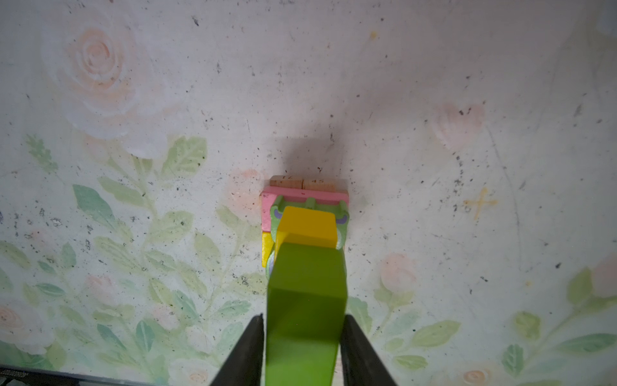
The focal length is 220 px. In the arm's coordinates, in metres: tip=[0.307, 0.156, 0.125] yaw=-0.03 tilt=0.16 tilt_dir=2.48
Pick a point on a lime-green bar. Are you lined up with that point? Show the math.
Lime-green bar: pixel (305, 293)
Going straight down, the gripper lands at: (300, 328)
Error right in the picture ≈ 0.003 m
Error up in the picture ≈ 0.025 m
Picture right, in the arm's axes = (cos(yaw), sin(yaw)) = (cos(-0.03), sin(-0.03)) = (1.000, -0.030)
Picture up, in the arm's axes = (-sin(yaw), cos(yaw)) = (0.030, 1.000)
Move = error right × picture right + error up × picture up = 0.003 × (1.000, -0.030) + 0.025 × (0.030, 1.000) = (0.004, 0.025) m
Goal = tip + move = (0.307, 0.156) + (0.004, 0.025) = (0.311, 0.181) m
Length of the move = √(0.004² + 0.025²) = 0.025 m
Lined up (within 0.02 m)? 0.025 ≥ 0.02, so no
